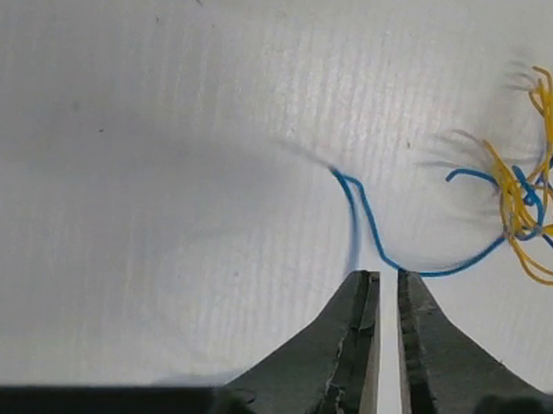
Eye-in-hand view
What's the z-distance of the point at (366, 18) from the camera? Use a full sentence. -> The point at (366, 18) is at a depth of 212 mm.
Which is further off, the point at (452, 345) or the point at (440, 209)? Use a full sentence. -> Of the point at (452, 345) and the point at (440, 209), the more remote from the camera is the point at (440, 209).
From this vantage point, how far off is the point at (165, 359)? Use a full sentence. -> The image puts the point at (165, 359) at a depth of 236 mm.
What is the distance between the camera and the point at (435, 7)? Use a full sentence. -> The camera is separated from the point at (435, 7) by 214 mm.
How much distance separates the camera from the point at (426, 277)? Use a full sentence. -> The distance between the lens and the point at (426, 277) is 240 mm.
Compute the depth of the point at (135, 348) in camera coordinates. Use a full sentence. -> The distance from the camera to the point at (135, 348) comes out to 234 mm.
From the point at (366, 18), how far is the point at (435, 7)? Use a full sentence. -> Measured point to point, the point at (366, 18) and the point at (435, 7) are 27 mm apart.
